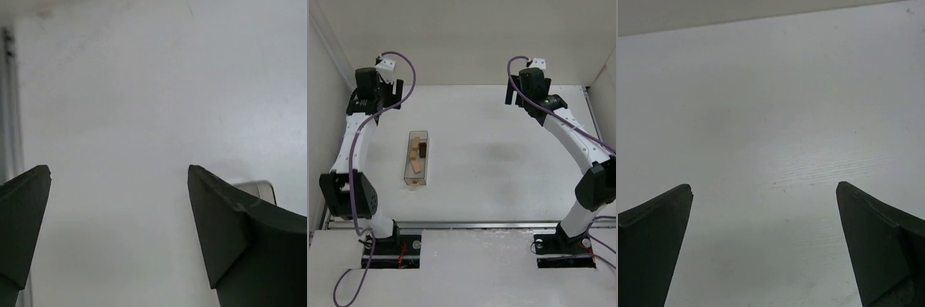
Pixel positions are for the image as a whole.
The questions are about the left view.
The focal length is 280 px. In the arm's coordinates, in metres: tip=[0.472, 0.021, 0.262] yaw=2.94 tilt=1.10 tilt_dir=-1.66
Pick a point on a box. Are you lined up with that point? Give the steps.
Box: pixel (258, 189)
Where the gripper would land if lowered straight down: (161, 185)
Gap right in the image ≈ 0.126 m
Gap up in the image ≈ -0.008 m
Image right, in the arm's axes = (cos(yaw), sin(yaw)) = (cos(2.94), sin(2.94)) = (-0.980, 0.200)
Image up, in the arm's axes = (-sin(yaw), cos(yaw)) = (-0.200, -0.980)
Move = gap right × image right + gap up × image up = 0.126 × (-0.980, 0.200) + (-0.008) × (-0.200, -0.980) = (-0.122, 0.033) m
New position = tip + move = (0.472, 0.021) + (-0.122, 0.033) = (0.350, 0.054) m
Length of the move = √((-0.122)² + 0.033²) = 0.126 m
Lined up (within 0.02 m)? 0.126 ≥ 0.02, so no
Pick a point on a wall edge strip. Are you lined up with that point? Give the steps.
Wall edge strip: pixel (5, 107)
Where the gripper would land if lowered straight down: (161, 185)
Gap right in the image ≈ -0.259 m
Gap up in the image ≈ 0.133 m
Image right, in the arm's axes = (cos(yaw), sin(yaw)) = (cos(2.94), sin(2.94)) = (-0.980, 0.200)
Image up, in the arm's axes = (-sin(yaw), cos(yaw)) = (-0.200, -0.980)
Move = gap right × image right + gap up × image up = -0.259 × (-0.980, 0.200) + 0.133 × (-0.200, -0.980) = (0.227, -0.182) m
New position = tip + move = (0.472, 0.021) + (0.227, -0.182) = (0.699, -0.161) m
Length of the move = √(0.227² + (-0.182)²) = 0.291 m
Lined up (within 0.02 m)? 0.291 ≥ 0.02, so no
